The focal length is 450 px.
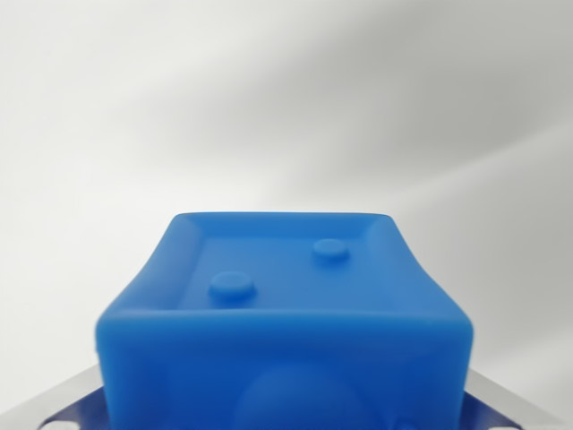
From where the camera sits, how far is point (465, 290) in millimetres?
266

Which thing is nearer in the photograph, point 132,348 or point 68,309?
point 132,348

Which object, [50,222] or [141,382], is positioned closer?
[141,382]

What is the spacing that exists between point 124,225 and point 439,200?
0.176 meters

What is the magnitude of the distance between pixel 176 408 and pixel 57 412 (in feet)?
0.078

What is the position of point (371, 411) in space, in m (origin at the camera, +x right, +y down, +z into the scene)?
(0.013, 0.034, 0.078)

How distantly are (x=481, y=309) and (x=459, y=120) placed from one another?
0.369 feet

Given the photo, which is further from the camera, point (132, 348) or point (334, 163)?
point (334, 163)

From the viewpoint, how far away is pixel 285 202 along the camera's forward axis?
0.252 metres

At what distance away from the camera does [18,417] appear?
0.264ft

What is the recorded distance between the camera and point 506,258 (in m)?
0.260

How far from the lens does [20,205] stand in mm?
253

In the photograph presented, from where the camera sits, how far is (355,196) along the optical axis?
250 millimetres

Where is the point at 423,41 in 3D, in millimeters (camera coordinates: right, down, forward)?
(65, -87, 227)

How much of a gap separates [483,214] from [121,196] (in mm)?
201

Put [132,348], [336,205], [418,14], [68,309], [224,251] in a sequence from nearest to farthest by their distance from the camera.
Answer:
[132,348], [224,251], [418,14], [336,205], [68,309]

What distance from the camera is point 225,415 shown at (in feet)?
0.254

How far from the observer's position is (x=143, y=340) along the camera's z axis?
7.2 cm

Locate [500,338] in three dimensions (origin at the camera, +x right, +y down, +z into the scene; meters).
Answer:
(0.125, 0.073, 0.275)

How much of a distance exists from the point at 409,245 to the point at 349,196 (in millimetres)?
46

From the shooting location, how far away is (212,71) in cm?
23.1

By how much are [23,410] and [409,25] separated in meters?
0.219

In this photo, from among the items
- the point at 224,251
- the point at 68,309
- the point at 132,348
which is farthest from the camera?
the point at 68,309
